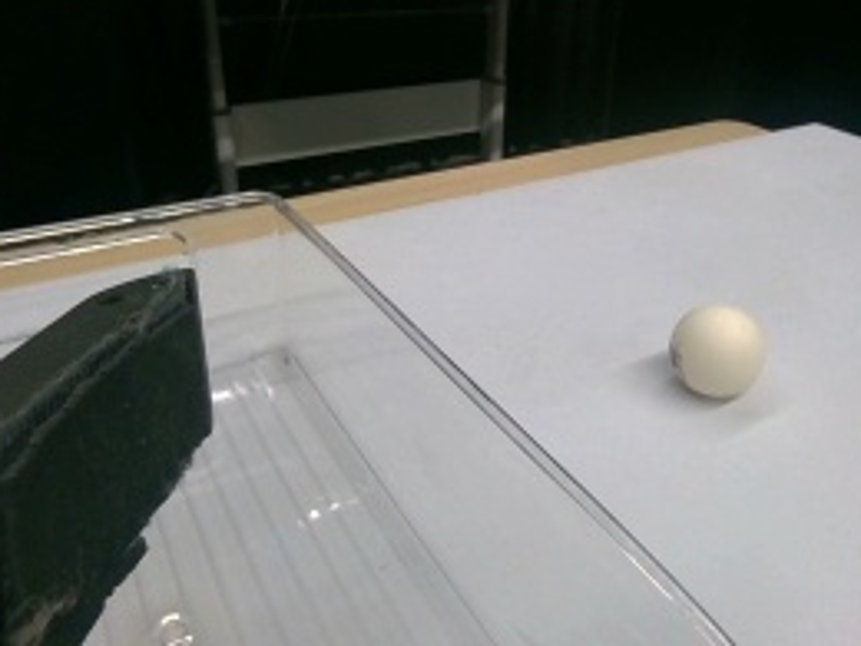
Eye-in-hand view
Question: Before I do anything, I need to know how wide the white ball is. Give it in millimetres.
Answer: 38mm.

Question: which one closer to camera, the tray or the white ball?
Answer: The tray.

